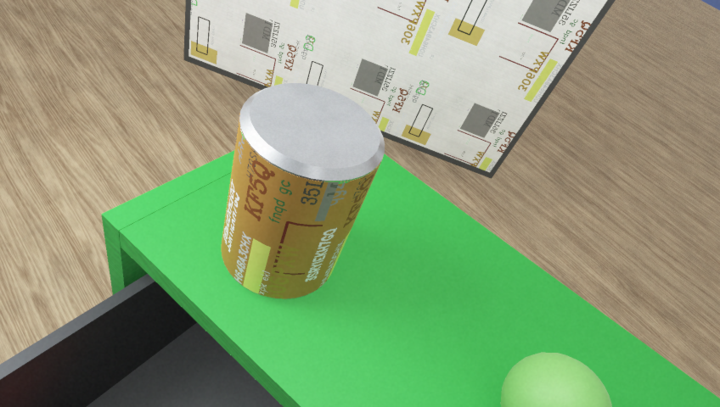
(1) What is the depth value of the can at <296, 186>?
1) 0.208 m
2) 0.452 m
3) 0.306 m
Solution: 1) 0.208 m
(2) Looking at this photo, what's the depth of the monitor at <406, 61>?
1) 0.993 m
2) 0.692 m
Solution: 2) 0.692 m
(3) 0.5 m: is the surface at <487, 174> farther than that from the camera?
1) Yes
2) No
Solution: 1) Yes
(4) Is it the surface at <464, 218> or the surface at <306, 234> that's closer to the camera?
1) the surface at <306, 234>
2) the surface at <464, 218>
Solution: 1) the surface at <306, 234>
(5) Estimate the camera's range to the surface at <612, 384>.
1) 0.852 m
2) 0.435 m
3) 0.609 m
4) 0.310 m
Solution: 4) 0.310 m
(6) depth check: the surface at <177, 276> beyond the surface at <433, 292>?
1) No
2) Yes
Solution: 1) No
